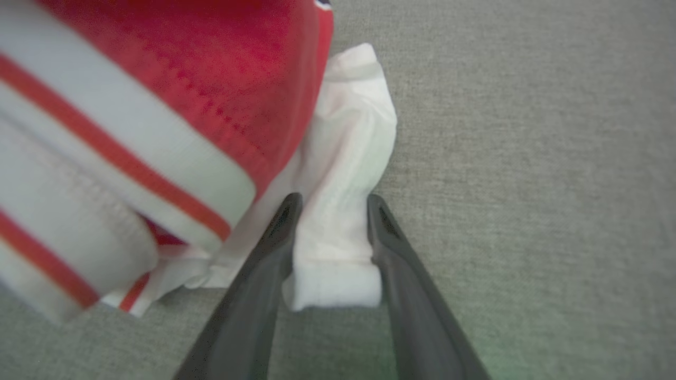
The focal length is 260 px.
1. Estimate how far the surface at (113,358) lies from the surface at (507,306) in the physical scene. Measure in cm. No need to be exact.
roughly 13 cm
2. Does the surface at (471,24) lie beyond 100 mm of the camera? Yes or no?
yes
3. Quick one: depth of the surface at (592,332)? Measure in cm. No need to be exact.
roughly 7 cm
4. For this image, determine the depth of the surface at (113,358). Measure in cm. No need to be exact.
roughly 8 cm
